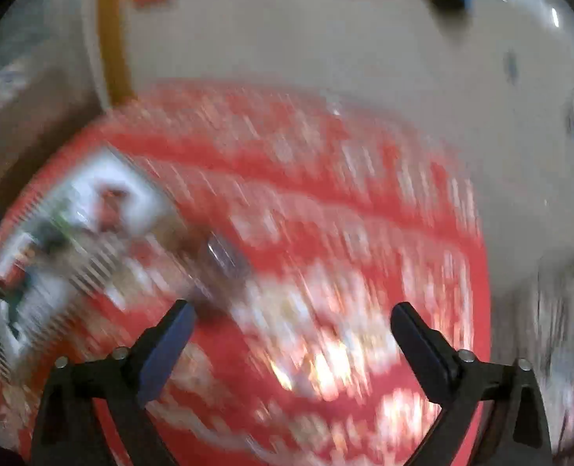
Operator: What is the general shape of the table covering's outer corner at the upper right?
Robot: Rounded
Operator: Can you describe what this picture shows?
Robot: A blurry view of a table with a red and white patterned covering, a small brownish-dark object on it, a pale container holding colourful items at the left, and two black gripper fingers at the bottom.
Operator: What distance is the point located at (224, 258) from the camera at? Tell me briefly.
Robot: That's 236 mm.
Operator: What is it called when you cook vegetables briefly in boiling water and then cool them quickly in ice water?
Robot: Blanching
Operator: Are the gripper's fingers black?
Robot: Yes, both of the gripper's fingers are black.
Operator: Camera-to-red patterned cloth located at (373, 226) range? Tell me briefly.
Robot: I'd estimate 274 mm.
